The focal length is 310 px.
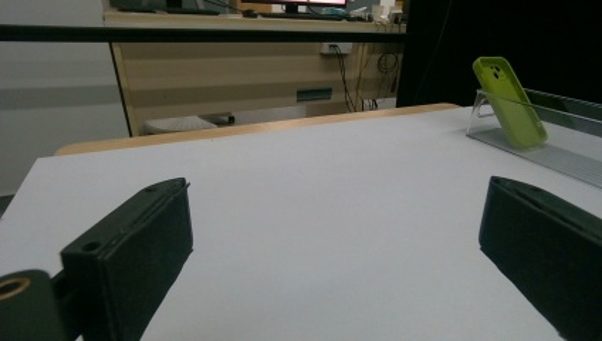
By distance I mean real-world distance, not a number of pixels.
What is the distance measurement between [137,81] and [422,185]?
131.3 cm

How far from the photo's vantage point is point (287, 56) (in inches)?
59.21

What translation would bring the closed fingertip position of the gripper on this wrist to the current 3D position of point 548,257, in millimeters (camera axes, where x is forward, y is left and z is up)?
(-41, -49, -13)

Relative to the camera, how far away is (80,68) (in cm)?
116.3

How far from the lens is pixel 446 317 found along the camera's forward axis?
19.4cm

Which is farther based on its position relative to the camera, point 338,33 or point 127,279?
point 338,33

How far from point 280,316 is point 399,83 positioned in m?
1.681

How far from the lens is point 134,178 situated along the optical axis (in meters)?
0.333

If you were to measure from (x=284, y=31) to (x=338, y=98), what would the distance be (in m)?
0.686

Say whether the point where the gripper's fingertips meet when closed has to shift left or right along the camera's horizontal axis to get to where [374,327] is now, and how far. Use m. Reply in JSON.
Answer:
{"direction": "right", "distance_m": 0.035}

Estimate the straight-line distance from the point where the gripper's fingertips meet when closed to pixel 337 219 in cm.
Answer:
17.5

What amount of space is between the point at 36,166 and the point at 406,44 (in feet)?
5.283

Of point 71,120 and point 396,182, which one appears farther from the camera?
point 71,120

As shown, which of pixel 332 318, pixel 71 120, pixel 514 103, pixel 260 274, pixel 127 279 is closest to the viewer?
pixel 127 279

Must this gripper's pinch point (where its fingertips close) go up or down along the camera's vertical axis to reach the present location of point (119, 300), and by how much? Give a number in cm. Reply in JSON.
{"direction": "down", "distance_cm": 1.8}

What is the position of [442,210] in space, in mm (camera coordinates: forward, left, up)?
(303, -138, -40)

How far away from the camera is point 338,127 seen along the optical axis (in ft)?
1.680

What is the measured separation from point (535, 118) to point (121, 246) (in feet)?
1.615

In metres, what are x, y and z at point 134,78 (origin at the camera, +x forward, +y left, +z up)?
(1.277, 0.698, 0.382)

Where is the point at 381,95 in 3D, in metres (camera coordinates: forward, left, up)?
(1.855, -0.479, 0.450)

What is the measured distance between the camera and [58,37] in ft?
2.845

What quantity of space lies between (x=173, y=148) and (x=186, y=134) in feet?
0.347

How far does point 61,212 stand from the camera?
27.3 cm

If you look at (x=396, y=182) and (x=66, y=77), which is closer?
(x=396, y=182)

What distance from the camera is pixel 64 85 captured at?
3.812 feet

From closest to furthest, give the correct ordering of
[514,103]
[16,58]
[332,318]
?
1. [332,318]
2. [514,103]
3. [16,58]

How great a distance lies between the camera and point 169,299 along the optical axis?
0.198 m
